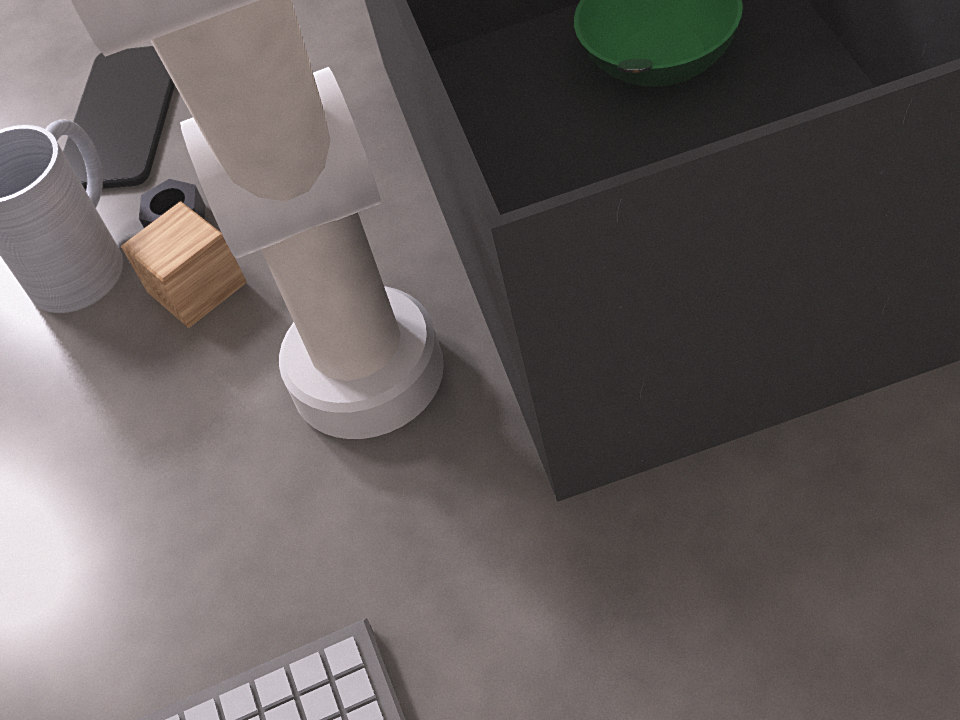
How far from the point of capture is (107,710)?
2.258ft

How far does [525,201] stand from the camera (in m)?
0.854

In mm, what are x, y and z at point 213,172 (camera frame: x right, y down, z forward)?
(-124, -87, 613)

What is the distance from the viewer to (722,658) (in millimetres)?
647

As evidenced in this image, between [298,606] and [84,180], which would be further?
[84,180]

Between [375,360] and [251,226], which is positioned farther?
[375,360]

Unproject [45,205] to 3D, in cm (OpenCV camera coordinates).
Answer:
(-26.5, -9.4, 80.3)

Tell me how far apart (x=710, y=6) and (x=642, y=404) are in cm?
36.5

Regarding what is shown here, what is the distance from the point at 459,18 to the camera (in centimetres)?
94.6

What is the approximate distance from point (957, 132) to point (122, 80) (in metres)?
0.644

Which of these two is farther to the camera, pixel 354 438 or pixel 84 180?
pixel 84 180

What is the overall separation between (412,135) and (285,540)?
1.028 ft

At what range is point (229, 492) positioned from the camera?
2.489 ft

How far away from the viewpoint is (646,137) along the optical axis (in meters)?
0.870

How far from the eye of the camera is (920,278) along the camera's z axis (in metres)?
0.659

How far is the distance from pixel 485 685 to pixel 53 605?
0.828 feet

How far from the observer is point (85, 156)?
0.881m
